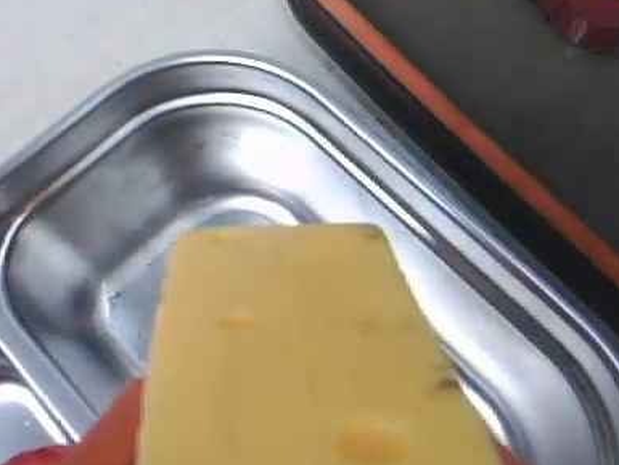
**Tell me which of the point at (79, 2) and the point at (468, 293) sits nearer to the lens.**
point at (468, 293)

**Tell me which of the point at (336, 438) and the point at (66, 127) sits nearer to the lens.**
point at (336, 438)

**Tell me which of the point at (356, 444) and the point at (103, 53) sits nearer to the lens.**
point at (356, 444)

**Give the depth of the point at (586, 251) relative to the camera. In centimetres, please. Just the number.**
21.7

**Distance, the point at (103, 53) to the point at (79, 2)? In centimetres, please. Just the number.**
2.3

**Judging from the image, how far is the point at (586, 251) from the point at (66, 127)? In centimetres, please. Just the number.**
13.8

